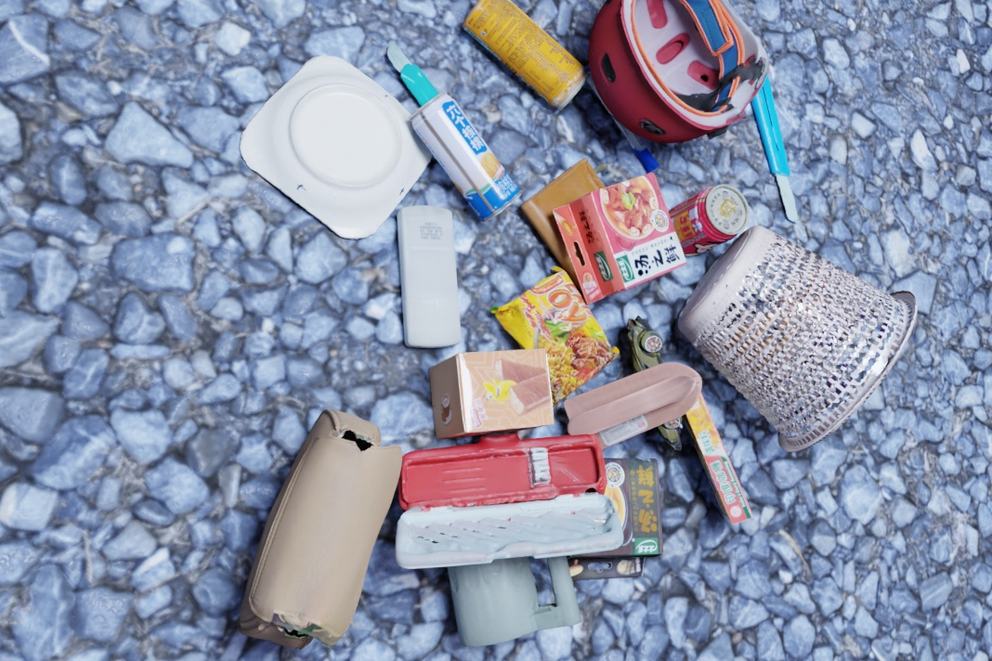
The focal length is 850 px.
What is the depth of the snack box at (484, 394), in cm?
85.4
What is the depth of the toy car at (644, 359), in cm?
95.3
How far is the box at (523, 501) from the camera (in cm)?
79.7
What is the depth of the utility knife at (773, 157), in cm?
112.8
